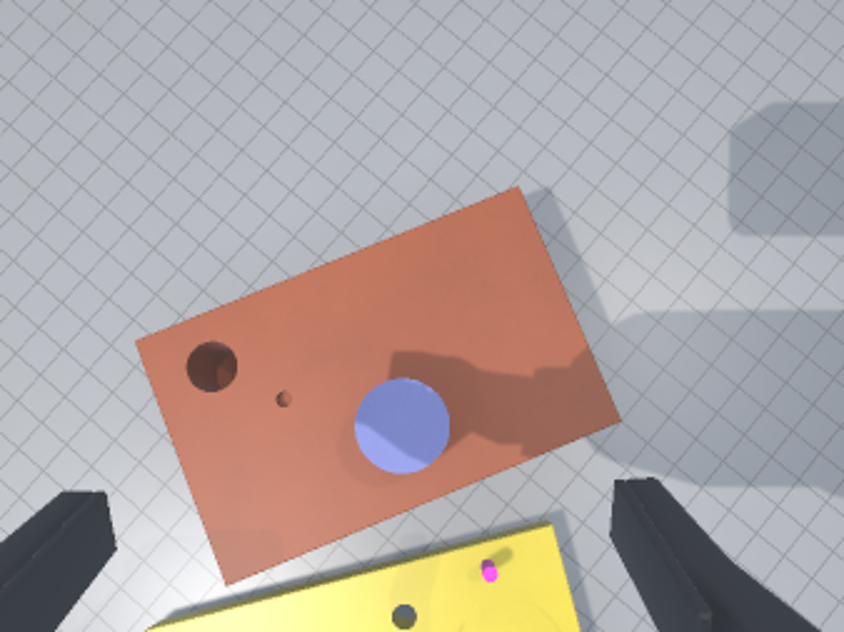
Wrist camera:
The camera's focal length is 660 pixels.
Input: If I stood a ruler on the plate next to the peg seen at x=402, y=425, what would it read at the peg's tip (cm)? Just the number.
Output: 3
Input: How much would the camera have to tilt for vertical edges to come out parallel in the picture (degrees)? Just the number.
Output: 79
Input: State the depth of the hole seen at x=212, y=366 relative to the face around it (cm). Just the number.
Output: 3
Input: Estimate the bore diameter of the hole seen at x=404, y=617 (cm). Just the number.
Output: 1
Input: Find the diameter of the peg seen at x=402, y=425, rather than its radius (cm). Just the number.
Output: 3
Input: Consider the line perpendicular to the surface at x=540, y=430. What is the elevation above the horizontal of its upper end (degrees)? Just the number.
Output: 90
